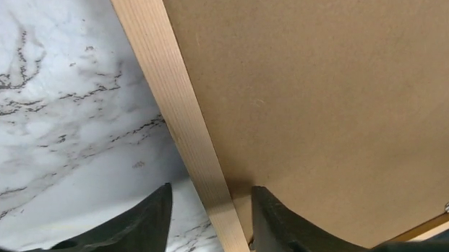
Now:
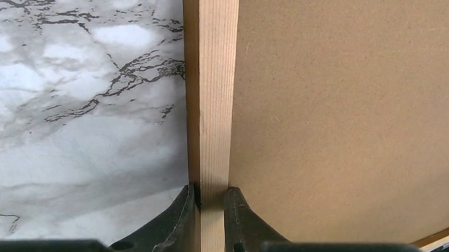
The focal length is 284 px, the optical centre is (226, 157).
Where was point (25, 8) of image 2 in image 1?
out of view
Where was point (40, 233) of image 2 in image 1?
out of view
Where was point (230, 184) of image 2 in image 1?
moved
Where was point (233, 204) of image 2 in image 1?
on the gripper
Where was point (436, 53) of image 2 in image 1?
out of view
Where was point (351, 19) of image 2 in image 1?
out of view
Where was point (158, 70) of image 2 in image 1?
moved
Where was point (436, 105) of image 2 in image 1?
out of view
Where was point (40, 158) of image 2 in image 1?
out of view
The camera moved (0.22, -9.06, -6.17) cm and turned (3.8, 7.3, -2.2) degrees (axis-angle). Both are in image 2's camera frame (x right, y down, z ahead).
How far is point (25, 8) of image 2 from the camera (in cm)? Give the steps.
Same point in image 1: out of view, so can't triangulate
Depth ≈ 9.2 cm
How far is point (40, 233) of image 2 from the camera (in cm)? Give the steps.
Same point in image 1: out of view, so can't triangulate
Depth ≈ 13.7 cm
